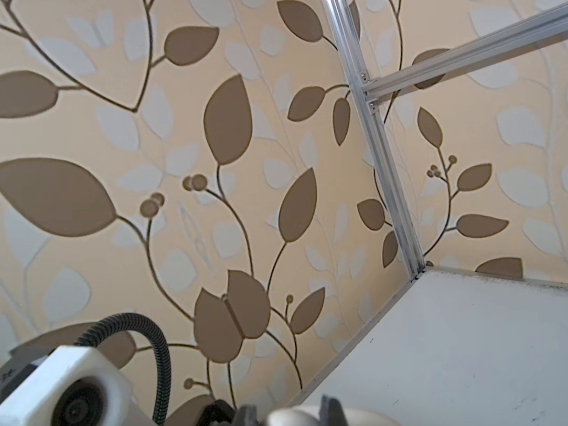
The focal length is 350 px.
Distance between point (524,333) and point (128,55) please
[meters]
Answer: 0.745 m
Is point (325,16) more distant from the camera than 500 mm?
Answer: Yes
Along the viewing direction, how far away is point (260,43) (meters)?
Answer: 0.675 m
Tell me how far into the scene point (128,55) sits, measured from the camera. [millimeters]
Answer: 543 mm
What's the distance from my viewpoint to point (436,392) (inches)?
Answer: 21.1 in
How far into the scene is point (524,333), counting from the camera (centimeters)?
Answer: 56.5 cm
